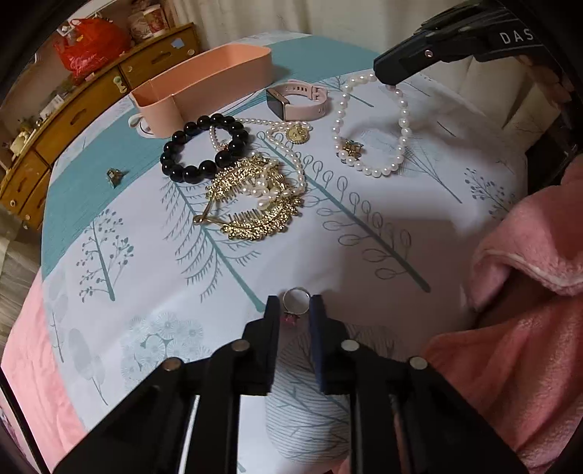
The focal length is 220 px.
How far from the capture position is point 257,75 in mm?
209

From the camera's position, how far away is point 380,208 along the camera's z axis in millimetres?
151

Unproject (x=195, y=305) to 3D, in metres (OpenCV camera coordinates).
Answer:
(-0.061, 0.037, 0.133)

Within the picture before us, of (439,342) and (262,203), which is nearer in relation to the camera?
(439,342)

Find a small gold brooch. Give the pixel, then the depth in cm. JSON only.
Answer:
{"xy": [113, 176], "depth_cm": 17.9}

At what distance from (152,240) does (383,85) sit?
32.5cm

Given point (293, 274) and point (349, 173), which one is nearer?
point (293, 274)

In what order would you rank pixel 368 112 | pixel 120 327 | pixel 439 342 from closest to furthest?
pixel 439 342, pixel 120 327, pixel 368 112

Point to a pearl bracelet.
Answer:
[372, 124]

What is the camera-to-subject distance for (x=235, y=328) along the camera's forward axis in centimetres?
12.7

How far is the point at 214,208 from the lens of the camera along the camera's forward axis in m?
0.160

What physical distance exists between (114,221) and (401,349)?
10.13 inches

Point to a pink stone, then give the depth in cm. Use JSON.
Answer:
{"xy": [295, 305], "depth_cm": 13.0}

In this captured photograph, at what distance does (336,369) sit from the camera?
2.79 inches

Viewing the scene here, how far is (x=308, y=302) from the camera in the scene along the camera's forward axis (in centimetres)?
13.1

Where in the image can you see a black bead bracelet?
(204, 147)

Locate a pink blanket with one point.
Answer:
(528, 255)

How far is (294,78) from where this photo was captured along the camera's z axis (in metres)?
0.236

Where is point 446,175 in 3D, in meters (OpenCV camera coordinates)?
(0.143, -0.066, 0.161)

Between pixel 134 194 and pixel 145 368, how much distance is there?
15.7cm

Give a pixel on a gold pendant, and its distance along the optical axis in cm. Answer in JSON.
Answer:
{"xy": [296, 132], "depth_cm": 18.1}

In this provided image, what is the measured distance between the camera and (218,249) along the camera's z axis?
14.7cm

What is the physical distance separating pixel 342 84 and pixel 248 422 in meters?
0.348
